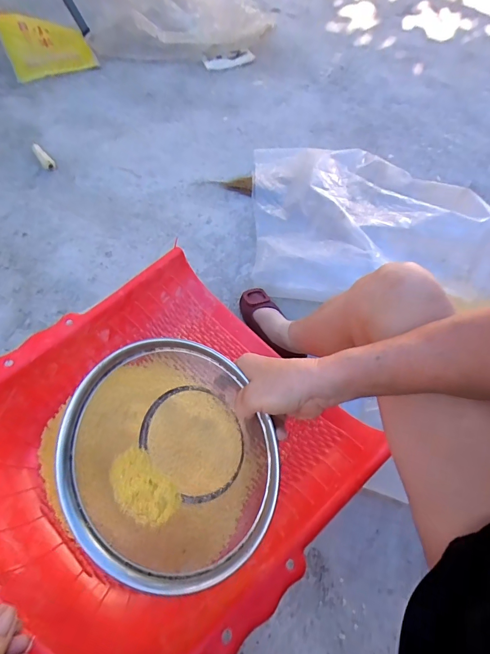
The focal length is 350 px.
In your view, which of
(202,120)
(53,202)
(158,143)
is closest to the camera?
(53,202)

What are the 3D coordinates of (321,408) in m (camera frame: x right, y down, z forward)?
(0.070, 0.075, 0.323)

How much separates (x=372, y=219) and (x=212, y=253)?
42.6 centimetres

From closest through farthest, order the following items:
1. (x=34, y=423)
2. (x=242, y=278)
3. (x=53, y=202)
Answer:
(x=34, y=423) < (x=242, y=278) < (x=53, y=202)

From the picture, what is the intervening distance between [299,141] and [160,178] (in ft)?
1.692

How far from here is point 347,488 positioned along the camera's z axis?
45.6 cm

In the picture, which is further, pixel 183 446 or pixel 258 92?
pixel 258 92

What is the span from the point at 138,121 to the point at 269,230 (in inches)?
25.91

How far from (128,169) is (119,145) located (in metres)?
0.115

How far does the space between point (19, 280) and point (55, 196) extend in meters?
0.317

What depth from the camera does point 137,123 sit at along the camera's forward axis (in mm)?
1191

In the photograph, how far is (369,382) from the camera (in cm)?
30.6

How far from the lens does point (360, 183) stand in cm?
105.0

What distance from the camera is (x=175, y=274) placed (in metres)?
0.640

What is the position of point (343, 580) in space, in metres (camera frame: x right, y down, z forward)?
(0.175, 0.451, 0.621)

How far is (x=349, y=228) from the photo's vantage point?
887 mm

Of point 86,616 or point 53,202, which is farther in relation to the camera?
point 53,202

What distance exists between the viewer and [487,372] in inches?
11.69

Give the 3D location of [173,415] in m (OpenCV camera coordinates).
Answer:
(-0.114, 0.142, 0.561)

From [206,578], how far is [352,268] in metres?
0.677

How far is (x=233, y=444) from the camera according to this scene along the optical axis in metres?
0.549

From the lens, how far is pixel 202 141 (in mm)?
1161

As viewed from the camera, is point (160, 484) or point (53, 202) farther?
point (53, 202)
